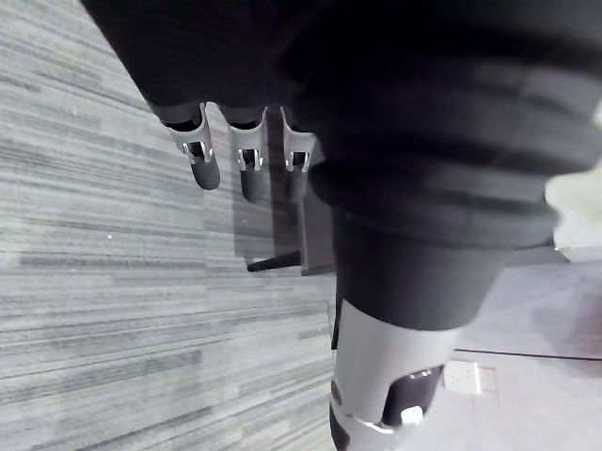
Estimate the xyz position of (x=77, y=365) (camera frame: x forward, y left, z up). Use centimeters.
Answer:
(50.2, 40.8, -23.2)

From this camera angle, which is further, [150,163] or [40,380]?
[150,163]

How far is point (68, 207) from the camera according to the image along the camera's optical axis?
532 mm

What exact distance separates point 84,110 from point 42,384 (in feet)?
1.688

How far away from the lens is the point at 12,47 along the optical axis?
0.506 m

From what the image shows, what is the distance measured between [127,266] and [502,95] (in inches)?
26.68

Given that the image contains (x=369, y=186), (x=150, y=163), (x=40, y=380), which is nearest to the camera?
(x=369, y=186)

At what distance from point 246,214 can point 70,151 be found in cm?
40.5

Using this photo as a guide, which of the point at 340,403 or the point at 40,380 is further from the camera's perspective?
the point at 40,380

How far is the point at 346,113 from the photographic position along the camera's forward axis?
2.07 inches

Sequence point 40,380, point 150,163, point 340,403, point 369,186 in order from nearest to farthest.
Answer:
1. point 369,186
2. point 340,403
3. point 40,380
4. point 150,163

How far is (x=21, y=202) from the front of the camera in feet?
1.596

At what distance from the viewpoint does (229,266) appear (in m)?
0.748

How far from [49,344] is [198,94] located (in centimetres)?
60.7

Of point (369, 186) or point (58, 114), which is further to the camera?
point (58, 114)

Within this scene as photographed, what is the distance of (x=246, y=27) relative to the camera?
61 mm

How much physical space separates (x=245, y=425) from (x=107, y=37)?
83.1 cm

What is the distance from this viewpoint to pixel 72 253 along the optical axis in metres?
0.526

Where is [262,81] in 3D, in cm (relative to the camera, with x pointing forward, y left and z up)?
(7.8, 1.2, 4.2)

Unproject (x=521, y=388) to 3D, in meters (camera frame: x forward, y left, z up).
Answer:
(0.687, -0.519, -0.374)

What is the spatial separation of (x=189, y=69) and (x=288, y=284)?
83.6cm

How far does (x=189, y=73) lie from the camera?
0.081m

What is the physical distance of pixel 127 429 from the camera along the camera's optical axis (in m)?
0.533
